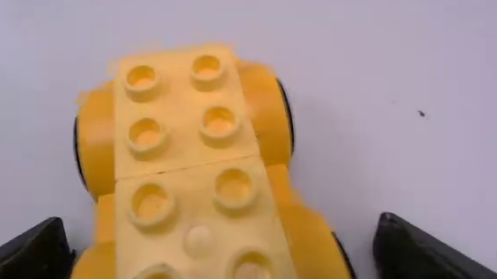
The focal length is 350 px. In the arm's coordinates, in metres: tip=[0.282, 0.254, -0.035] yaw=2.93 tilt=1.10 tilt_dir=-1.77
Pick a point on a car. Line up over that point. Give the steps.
Car: at (188, 184)
Where the gripper would land: (221, 235)
Offset right in the picture ≈ -0.006 m
Offset up in the picture ≈ 0.001 m
Picture right, in the arm's axes = (cos(yaw), sin(yaw)) = (cos(2.93), sin(2.93)) = (-0.978, 0.210)
Picture up, in the arm's axes = (-sin(yaw), cos(yaw)) = (-0.210, -0.978)
Move = offset right × picture right + offset up × picture up = -0.006 × (-0.978, 0.210) + 0.001 × (-0.210, -0.978) = (0.006, -0.002) m
Goal = tip + move = (0.282, 0.254) + (0.006, -0.002) = (0.288, 0.252) m
Distance to move = √(0.006² + (-0.002)²) = 0.006 m
Lined up before moving (within 0.02 m)? 0.006 < 0.02, so yes
